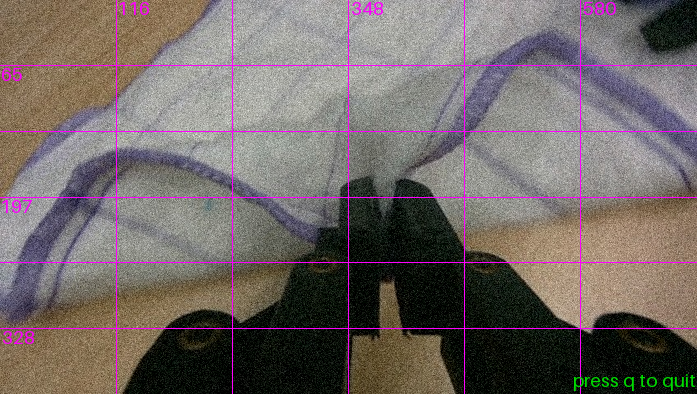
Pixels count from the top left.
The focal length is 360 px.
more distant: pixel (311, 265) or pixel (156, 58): pixel (156, 58)
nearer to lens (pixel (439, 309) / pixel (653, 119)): pixel (439, 309)
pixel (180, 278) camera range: 5.6 inches
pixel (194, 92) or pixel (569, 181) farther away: pixel (194, 92)
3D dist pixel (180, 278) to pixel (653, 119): 7.7 inches
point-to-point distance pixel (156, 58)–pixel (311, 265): 7.4 inches
